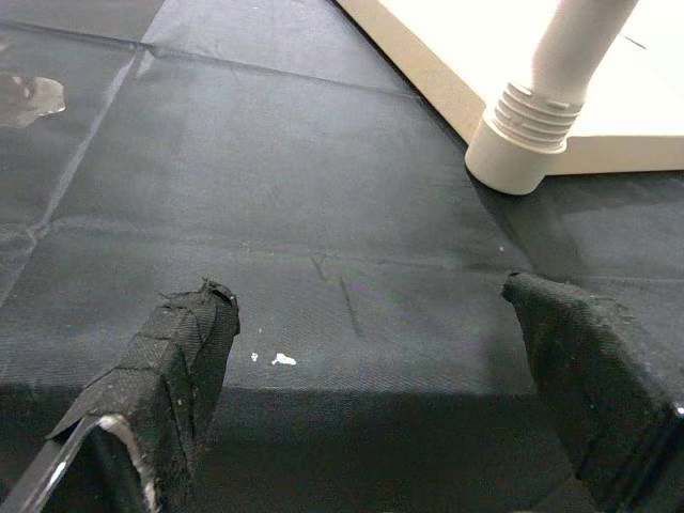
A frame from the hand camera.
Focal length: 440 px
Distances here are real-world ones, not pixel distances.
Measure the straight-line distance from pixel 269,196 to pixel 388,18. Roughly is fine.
I'd say 28 centimeters.
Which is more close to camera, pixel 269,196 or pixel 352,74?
Pretty sure it's pixel 269,196.
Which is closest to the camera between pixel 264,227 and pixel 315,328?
Going with pixel 315,328.
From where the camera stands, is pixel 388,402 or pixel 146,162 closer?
pixel 388,402
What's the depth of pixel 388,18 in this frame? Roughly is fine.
Roughly 41 centimeters.
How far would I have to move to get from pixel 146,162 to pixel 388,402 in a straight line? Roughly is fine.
Just about 17 centimeters.
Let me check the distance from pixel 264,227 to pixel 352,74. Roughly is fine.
Around 21 centimeters.
